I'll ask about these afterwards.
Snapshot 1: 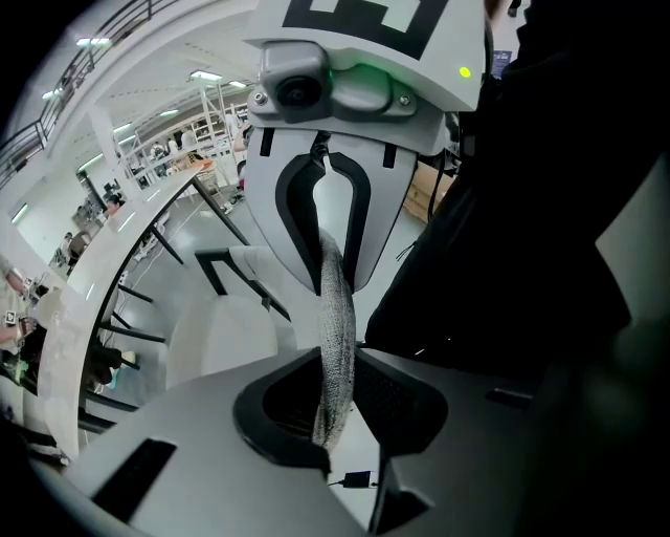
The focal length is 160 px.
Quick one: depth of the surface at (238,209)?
Approximately 156 cm.
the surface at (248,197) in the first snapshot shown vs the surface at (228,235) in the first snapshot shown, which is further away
The surface at (228,235) in the first snapshot shown.
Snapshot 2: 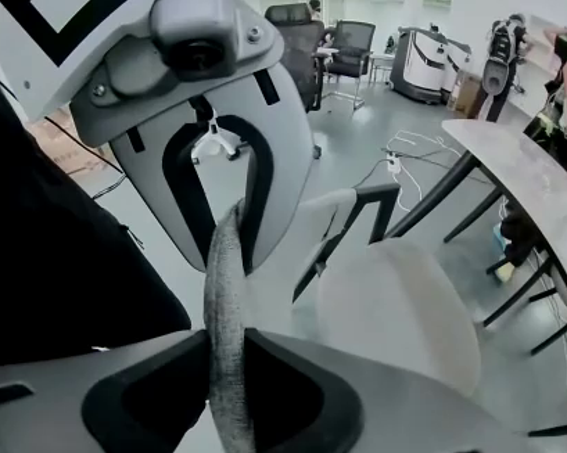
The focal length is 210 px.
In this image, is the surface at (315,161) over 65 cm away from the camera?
Yep.
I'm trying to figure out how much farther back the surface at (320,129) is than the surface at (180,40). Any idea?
Approximately 191 cm.
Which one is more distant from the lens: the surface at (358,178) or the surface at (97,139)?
The surface at (358,178).
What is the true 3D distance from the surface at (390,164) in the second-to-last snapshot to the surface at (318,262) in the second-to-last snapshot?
Approximately 7 cm.
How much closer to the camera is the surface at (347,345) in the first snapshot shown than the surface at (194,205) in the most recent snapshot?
3 cm.
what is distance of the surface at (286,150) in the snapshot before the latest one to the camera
Approximately 7 cm.
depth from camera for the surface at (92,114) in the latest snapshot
Approximately 8 cm.
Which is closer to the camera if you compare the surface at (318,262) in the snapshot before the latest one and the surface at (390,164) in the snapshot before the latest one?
The surface at (390,164) in the snapshot before the latest one.
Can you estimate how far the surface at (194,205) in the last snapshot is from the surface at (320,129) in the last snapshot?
Approximately 211 cm.
